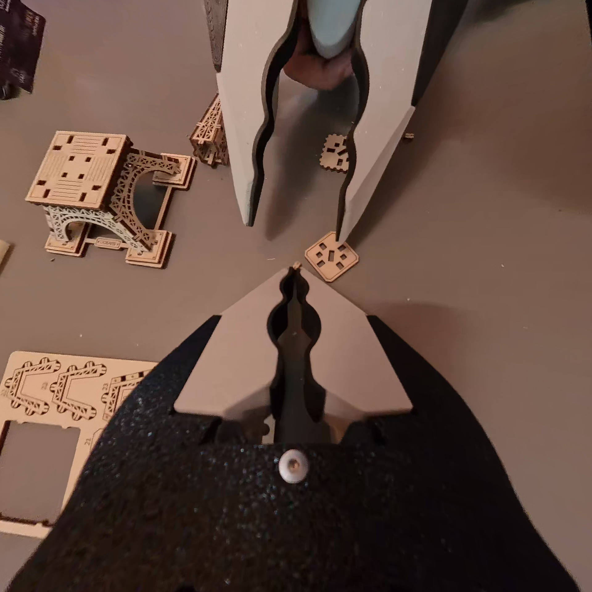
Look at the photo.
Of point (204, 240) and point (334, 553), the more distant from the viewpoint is point (204, 240).
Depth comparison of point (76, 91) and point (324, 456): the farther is point (76, 91).
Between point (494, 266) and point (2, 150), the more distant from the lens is point (2, 150).
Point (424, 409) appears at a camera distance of 6 cm.
